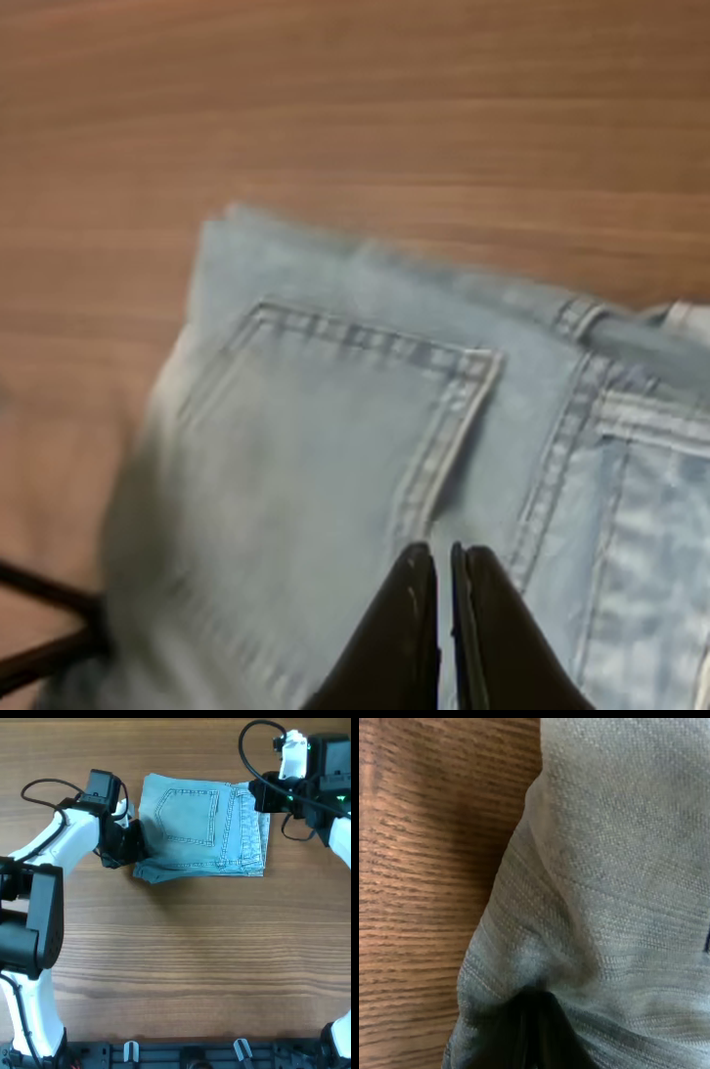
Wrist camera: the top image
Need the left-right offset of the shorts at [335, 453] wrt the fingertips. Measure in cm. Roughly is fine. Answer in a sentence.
I need to move sideways to line up with the shorts at [335, 453], and the move is 5 cm left.
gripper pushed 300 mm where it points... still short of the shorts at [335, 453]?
nope
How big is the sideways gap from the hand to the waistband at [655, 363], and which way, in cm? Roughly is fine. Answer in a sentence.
The left/right displacement of the waistband at [655, 363] relative to the tool tip is 6 cm right.
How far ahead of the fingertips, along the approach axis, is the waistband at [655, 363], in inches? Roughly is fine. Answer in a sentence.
In the gripper's forward direction, the gap from the tips to the waistband at [655, 363] measures 5 in.
